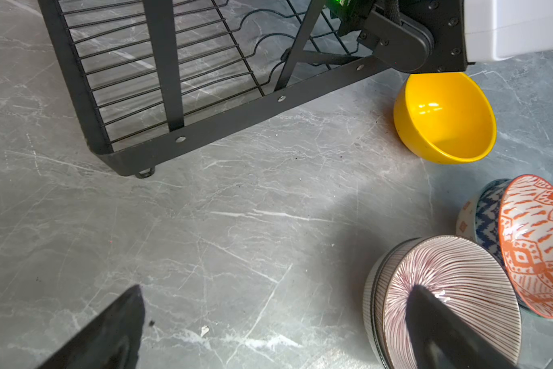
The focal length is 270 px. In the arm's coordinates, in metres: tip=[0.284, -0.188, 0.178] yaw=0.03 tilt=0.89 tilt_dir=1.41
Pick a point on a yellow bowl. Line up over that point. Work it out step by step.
Yellow bowl: at (444, 113)
Spot straight below the gripper: (234, 282)
Offset right in the picture ≈ 0.249 m
Offset up in the picture ≈ 0.174 m
Picture right, in the arm's axes = (cos(yaw), sin(yaw)) = (cos(0.03), sin(0.03)) = (1.000, 0.030)
Picture up, in the arm's axes = (-sin(yaw), cos(yaw)) = (-0.030, 1.000)
Move = offset right · picture right + offset up · picture up = 0.249 · (1.000, 0.030) + 0.174 · (-0.030, 1.000) = (0.244, 0.181) m
Goal = tip + move = (0.284, -0.188) + (0.244, 0.181) = (0.528, -0.007) m
Distance to move = √(0.244² + 0.181²) = 0.304 m
Lined up to begin with (within 0.02 m)? 0.304 ≥ 0.02, so no
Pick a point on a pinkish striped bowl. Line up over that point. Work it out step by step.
Pinkish striped bowl: at (444, 263)
Spot straight below the gripper: (234, 282)
Offset right in the picture ≈ 0.180 m
Offset up in the picture ≈ 0.013 m
Picture right, in the arm's axes = (cos(yaw), sin(yaw)) = (cos(0.03), sin(0.03)) = (1.000, 0.030)
Picture up, in the arm's axes = (-sin(yaw), cos(yaw)) = (-0.030, 1.000)
Move = offset right · picture right + offset up · picture up = 0.180 · (1.000, 0.030) + 0.013 · (-0.030, 1.000) = (0.180, 0.018) m
Goal = tip + move = (0.284, -0.188) + (0.180, 0.018) = (0.464, -0.170) m
Distance to move = √(0.180² + 0.018²) = 0.181 m
Lined up to begin with (within 0.02 m)? 0.181 ≥ 0.02, so no
